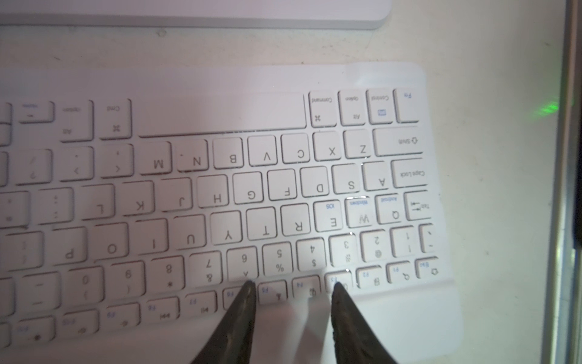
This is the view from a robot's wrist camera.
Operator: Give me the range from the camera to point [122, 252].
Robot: The z-distance from the camera to point [122, 252] is 9.0 centimetres.
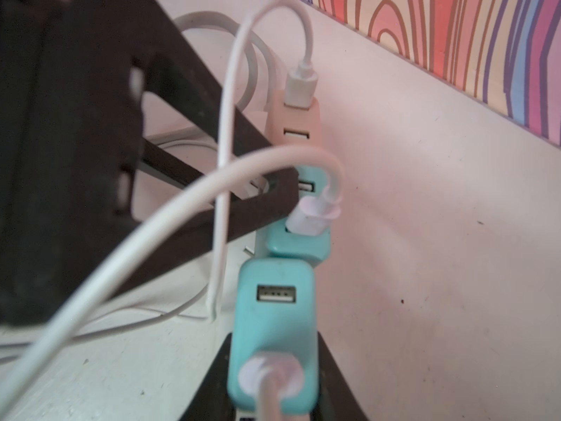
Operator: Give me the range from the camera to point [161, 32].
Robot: The z-distance from the camera to point [161, 32] is 5.9 centimetres.
